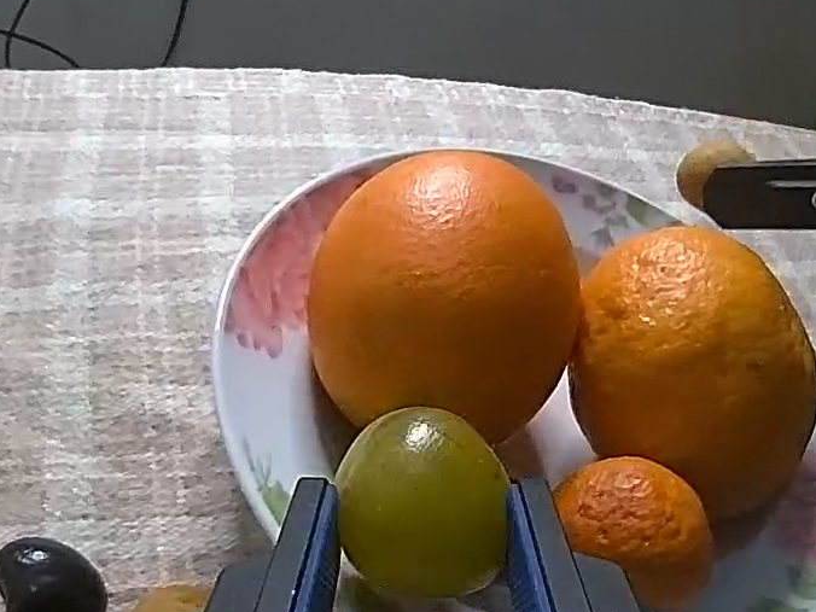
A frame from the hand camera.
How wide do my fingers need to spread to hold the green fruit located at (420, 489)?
About 2.6 cm.
